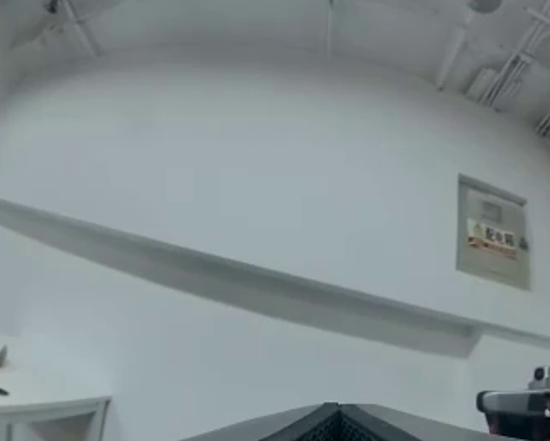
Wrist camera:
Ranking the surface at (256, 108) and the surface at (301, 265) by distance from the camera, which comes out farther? the surface at (256, 108)
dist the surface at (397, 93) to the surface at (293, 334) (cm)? approximately 158.5 cm
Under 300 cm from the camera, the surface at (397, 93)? yes
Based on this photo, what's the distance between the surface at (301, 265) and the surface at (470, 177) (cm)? approximately 103.1 cm
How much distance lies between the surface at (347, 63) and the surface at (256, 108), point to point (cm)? approximately 79.7 cm
